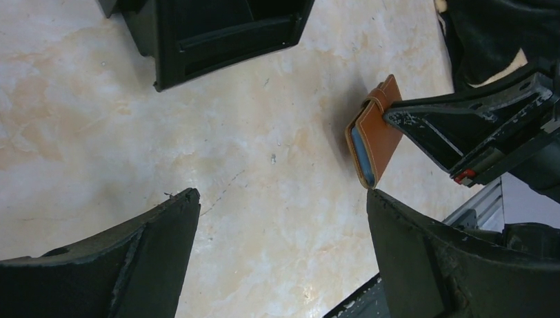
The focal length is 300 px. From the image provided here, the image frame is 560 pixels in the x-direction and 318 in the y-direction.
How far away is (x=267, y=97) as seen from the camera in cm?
25.4

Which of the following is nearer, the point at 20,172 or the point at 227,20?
the point at 20,172

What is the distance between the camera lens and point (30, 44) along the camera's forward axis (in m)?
0.153

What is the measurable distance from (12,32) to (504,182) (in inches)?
34.70

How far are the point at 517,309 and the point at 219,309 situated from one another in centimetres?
20.6

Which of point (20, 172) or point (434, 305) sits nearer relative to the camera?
point (434, 305)

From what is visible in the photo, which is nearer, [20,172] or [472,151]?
[20,172]

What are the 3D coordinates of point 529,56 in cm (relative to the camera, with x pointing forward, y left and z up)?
(45.2, -38.6, 15.8)

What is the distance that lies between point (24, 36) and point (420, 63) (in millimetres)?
456

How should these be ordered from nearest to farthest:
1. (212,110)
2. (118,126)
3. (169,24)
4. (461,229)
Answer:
(169,24) < (118,126) < (212,110) < (461,229)

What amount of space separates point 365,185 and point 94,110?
0.770ft

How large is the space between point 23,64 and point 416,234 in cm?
19.7

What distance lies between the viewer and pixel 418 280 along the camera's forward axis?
9.2 cm

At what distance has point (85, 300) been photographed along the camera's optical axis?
6.4 cm

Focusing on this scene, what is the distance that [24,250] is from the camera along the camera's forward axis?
0.150 metres

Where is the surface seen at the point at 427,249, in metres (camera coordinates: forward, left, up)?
(0.086, -0.043, -0.027)

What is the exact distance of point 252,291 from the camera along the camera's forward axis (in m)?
0.240

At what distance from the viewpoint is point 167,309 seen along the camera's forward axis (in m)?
0.109

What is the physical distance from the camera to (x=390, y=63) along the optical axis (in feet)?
1.269

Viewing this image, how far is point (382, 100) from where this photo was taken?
290 millimetres

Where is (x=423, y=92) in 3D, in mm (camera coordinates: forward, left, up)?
(448, -218, 101)

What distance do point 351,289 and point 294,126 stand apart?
19.1 cm

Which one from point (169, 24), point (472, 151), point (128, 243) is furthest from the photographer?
point (472, 151)
